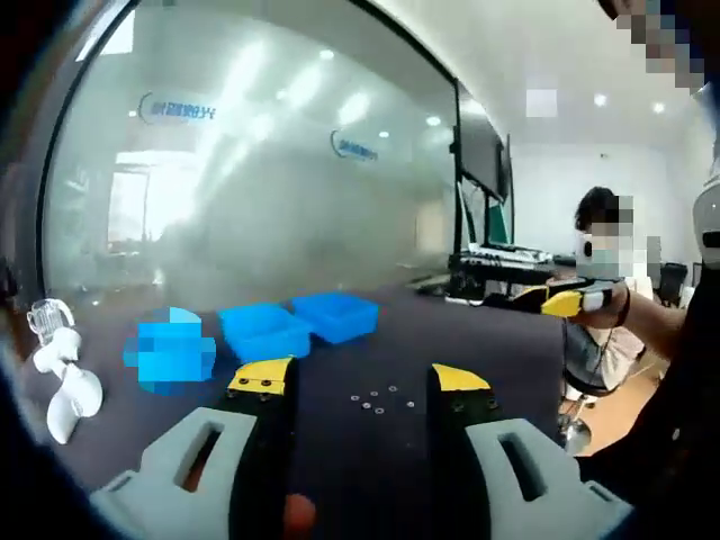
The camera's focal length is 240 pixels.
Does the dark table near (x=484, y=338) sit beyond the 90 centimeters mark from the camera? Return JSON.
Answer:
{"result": false}
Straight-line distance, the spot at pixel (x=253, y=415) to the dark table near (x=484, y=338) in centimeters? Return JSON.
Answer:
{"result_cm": 45.6}
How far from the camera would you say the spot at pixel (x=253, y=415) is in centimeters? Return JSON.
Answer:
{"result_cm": 6.1}
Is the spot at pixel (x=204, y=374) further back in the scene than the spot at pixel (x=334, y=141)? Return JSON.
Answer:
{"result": false}
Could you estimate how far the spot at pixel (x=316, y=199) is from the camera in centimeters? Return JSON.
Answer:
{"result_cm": 74.5}
